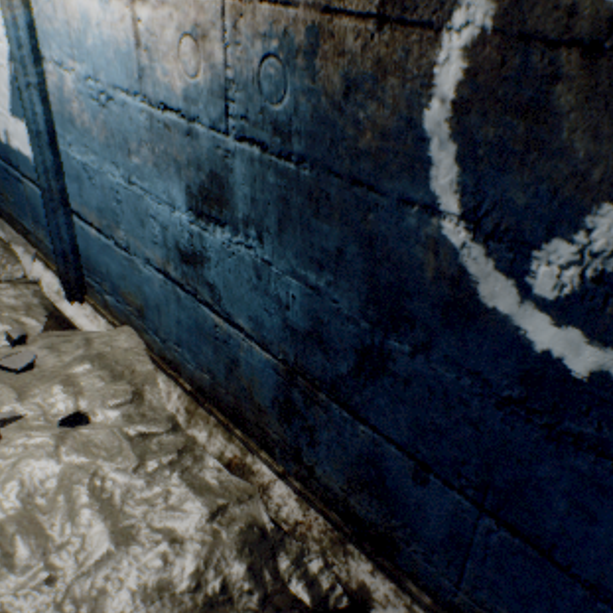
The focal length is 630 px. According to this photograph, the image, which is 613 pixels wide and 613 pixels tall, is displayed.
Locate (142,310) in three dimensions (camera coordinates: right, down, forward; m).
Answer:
(-0.70, 0.03, 2.68)

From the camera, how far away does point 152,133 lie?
211cm

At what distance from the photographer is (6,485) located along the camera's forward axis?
2.08 m

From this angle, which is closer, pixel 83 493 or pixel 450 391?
pixel 450 391

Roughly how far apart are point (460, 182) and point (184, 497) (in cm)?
150

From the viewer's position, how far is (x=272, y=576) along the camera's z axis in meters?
1.98

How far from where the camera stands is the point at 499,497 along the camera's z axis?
1420 millimetres

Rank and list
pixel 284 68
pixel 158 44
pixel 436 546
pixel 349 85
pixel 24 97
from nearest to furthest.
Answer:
pixel 349 85 < pixel 284 68 < pixel 436 546 < pixel 158 44 < pixel 24 97

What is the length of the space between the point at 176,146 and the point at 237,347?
0.68 meters

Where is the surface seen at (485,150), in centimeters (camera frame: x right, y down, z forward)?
(32, -28, 118)

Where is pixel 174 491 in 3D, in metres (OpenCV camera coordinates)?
(-0.48, 0.67, 2.20)

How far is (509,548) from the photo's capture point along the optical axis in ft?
4.74

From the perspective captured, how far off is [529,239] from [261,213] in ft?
2.71

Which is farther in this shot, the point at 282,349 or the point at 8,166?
the point at 8,166

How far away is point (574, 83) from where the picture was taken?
1.03 meters

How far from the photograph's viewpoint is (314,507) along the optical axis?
205cm

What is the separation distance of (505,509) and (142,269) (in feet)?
5.53

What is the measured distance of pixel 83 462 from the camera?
2.20 meters

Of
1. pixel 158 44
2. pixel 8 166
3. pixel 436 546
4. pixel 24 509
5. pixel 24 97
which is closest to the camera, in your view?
pixel 436 546

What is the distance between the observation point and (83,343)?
2859mm

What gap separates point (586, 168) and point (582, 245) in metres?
0.13

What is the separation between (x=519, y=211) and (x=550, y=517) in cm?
65

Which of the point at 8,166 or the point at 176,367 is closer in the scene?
the point at 176,367
